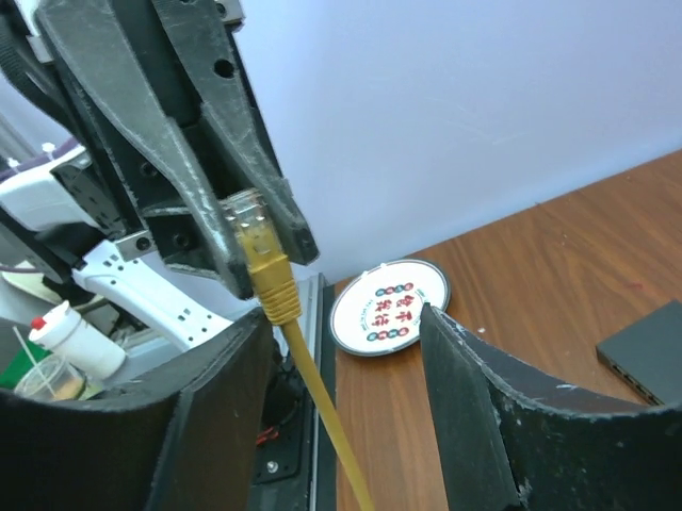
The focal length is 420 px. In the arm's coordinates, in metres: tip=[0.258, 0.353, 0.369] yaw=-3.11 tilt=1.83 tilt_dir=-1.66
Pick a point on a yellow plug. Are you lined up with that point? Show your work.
Yellow plug: pixel (269, 265)
Spot straight below the gripper: (345, 312)
Gap right in the image ≈ -0.006 m
Gap up in the image ≈ -0.018 m, ignoring height (the point only appears above the landing spot because of the viewpoint)
Image right, in the arm's axes = (cos(yaw), sin(yaw)) = (cos(-3.11), sin(-3.11)) = (-1.000, -0.032)
Image up, in the arm's axes = (-sin(yaw), cos(yaw)) = (0.032, -1.000)
Move = gap right · image right + gap up · image up = -0.006 · (-1.000, -0.032) + (-0.018) · (0.032, -1.000) = (0.005, 0.018) m
Target = tip + move = (0.258, 0.353) + (0.005, 0.018) = (0.263, 0.371) m
Length of the move = √(0.005² + 0.018²) = 0.019 m
Lined up (within 0.02 m)? 0.019 < 0.02, so yes
